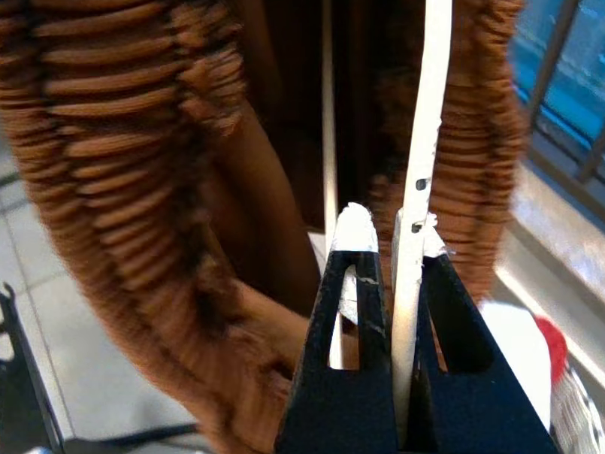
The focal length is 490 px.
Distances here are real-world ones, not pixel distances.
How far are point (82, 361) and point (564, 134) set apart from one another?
101.4cm

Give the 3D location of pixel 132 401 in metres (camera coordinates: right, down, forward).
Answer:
(-0.330, 0.342, 0.973)

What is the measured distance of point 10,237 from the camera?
124.8 cm

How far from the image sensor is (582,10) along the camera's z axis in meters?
0.624

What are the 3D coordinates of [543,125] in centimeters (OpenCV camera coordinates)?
(40.5, -17.0, 79.0)

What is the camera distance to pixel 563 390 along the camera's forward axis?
1.871 ft

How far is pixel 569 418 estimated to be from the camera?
22.57 inches

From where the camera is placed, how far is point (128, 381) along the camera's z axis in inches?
39.34

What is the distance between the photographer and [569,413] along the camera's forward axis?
1.869 feet

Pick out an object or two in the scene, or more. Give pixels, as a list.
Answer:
- hanger [419,164]

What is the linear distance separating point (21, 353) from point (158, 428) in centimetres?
46.7

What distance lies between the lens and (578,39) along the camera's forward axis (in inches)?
25.86

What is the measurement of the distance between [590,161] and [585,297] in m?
0.205

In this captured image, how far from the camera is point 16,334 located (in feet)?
1.817

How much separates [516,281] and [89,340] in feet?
2.893
